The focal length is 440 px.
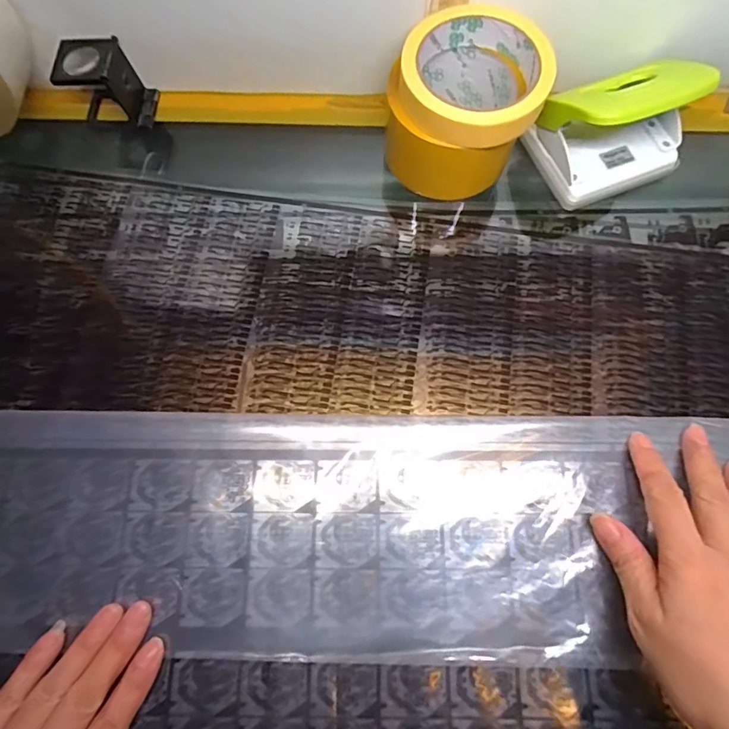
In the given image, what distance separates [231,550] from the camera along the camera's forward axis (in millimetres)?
267

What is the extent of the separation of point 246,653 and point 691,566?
24.3cm

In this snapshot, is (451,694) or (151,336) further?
(151,336)

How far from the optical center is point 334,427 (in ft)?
0.944

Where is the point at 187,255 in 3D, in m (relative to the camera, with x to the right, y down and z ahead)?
(-0.131, -0.080, 0.324)

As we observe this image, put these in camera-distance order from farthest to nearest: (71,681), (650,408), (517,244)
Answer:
(517,244)
(650,408)
(71,681)

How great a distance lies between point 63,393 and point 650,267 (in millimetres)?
425

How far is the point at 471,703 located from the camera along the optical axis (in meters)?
0.246

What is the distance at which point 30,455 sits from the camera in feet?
0.940

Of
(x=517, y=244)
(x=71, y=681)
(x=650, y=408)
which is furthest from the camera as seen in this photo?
(x=517, y=244)

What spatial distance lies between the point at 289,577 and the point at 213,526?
0.184 feet

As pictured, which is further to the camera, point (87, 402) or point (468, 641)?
point (87, 402)

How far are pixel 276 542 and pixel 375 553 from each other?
6.1 cm

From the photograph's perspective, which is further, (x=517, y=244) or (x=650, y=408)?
(x=517, y=244)

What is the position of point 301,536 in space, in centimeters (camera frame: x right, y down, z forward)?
(-3.9, 10.5, 26.9)

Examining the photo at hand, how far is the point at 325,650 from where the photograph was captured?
0.825ft

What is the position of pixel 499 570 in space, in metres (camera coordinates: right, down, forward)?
(0.081, 0.123, 0.263)

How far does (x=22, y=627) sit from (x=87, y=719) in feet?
0.235

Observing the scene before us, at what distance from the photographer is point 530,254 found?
32.6cm

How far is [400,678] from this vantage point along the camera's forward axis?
249 millimetres

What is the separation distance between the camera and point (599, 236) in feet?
1.086

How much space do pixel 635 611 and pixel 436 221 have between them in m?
0.273

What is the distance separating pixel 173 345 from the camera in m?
0.305
